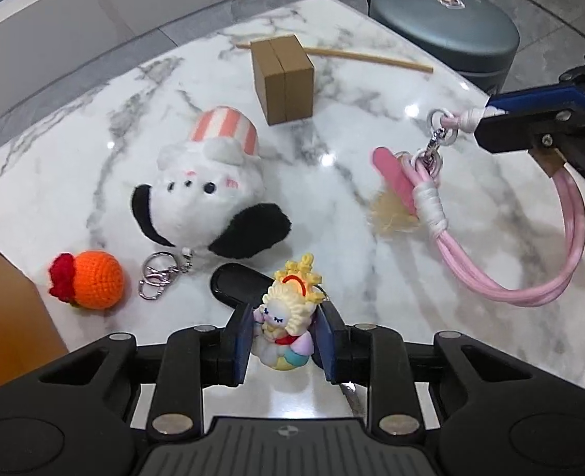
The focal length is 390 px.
Question: Guess how far the point at (251, 203) is from the lens. [metres]
Answer: 0.234

Question: What's the depth to the point at (57, 294) (metres)?
Answer: 0.223

Question: Distance, the point at (172, 160) to the point at (429, 320) (metres)?
Answer: 0.205

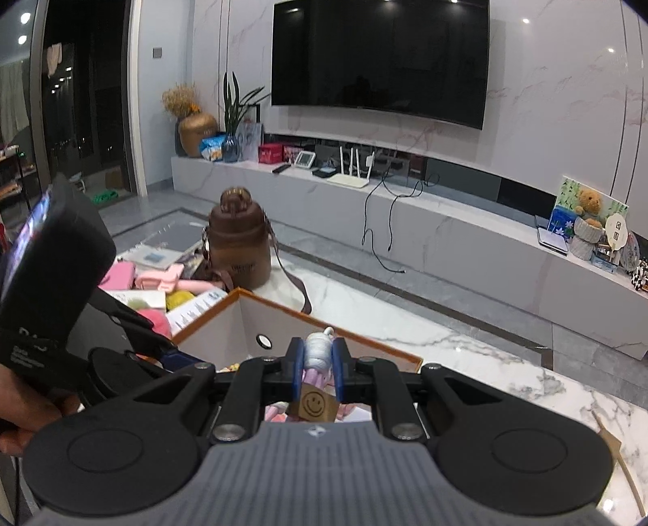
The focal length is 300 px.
Question: Guess how far the point at (553, 226) is from the lens. [metres]
Answer: 1.109

Question: What's the depth to the point at (331, 223) (metres)?
Answer: 1.563

Question: Distance, the point at (379, 159) to the point at (331, 223) (metres)?
Answer: 0.429

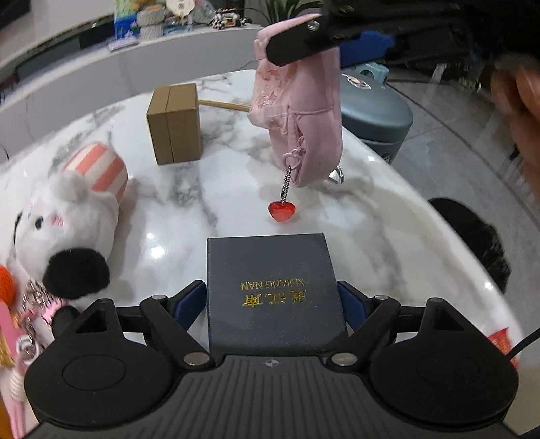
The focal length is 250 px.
Question: Guess how far the point at (313, 232) is from the lens. [metres]
Answer: 0.200

Question: What's the depth to the point at (136, 315) (metres)?
Answer: 0.084

Question: Distance, the point at (295, 298) to the point at (363, 121) (metres)?
Answer: 0.332

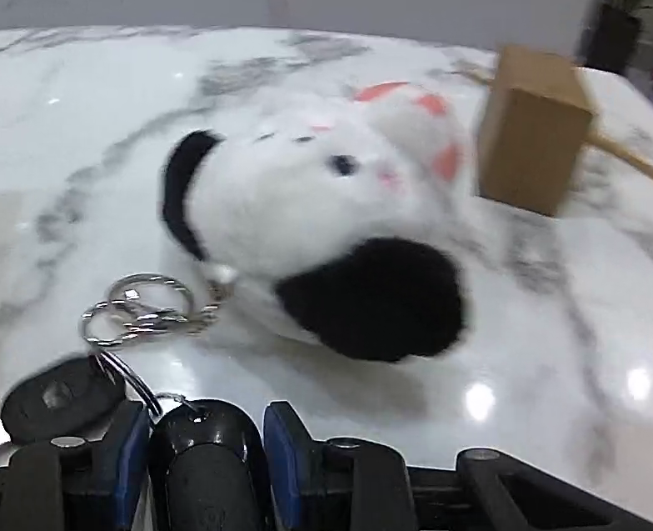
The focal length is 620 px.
Question: Guess how far the point at (251, 295) is from the lens. [metres]
Answer: 0.173

Question: What's the depth to the point at (622, 32) (metres)?
Answer: 1.416

Question: Distance, the point at (251, 295) to the point at (348, 226) (metres)?
Answer: 0.034

